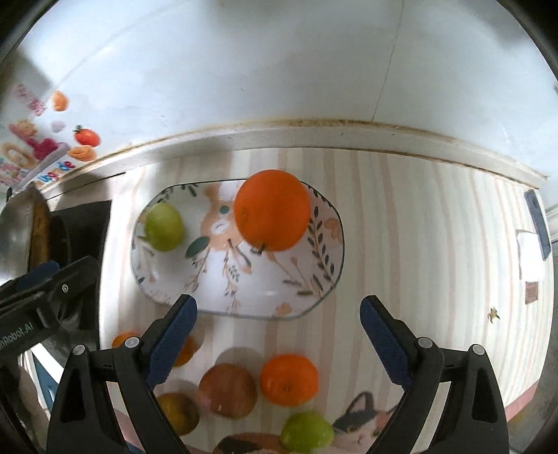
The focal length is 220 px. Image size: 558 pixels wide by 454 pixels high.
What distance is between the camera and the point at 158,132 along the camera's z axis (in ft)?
0.860

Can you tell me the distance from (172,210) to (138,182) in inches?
6.26

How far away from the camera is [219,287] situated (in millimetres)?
247

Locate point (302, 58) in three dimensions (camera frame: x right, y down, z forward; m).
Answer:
(0.024, -0.175, 0.158)

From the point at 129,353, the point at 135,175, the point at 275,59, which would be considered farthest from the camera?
the point at 135,175

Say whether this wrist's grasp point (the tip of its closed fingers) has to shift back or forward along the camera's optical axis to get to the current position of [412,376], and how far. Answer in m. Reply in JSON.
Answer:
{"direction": "back", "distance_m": 0.077}

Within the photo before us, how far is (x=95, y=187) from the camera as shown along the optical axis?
13.46 inches

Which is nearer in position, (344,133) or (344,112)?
(344,112)

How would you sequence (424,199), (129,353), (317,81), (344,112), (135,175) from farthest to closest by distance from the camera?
(135,175) > (424,199) > (344,112) > (317,81) > (129,353)

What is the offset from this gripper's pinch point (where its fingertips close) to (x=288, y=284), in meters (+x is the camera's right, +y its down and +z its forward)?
(0.012, 0.017, 0.110)

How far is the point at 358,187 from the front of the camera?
10.46 inches

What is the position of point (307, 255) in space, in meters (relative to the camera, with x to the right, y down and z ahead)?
(0.034, 0.022, 0.245)

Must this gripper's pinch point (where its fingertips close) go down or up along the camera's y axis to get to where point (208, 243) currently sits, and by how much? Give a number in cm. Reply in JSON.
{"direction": "up", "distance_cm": 2.7}

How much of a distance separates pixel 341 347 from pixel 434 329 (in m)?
0.131

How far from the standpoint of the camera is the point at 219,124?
260mm

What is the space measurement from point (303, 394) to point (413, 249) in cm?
21.5

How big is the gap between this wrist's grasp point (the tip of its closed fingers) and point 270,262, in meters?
0.121

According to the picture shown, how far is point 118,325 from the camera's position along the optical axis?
0.849 feet

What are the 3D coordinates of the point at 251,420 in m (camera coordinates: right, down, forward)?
(-0.035, 0.243, 0.206)

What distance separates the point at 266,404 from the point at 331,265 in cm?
19.5

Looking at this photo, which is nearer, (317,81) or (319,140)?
(317,81)

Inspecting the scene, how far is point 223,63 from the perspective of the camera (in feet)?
0.532

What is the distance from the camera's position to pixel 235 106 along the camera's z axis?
0.751 ft

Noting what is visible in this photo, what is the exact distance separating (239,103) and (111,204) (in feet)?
0.991

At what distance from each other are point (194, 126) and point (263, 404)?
38.5cm

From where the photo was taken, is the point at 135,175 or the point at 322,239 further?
the point at 135,175

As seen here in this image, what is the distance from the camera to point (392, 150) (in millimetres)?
268
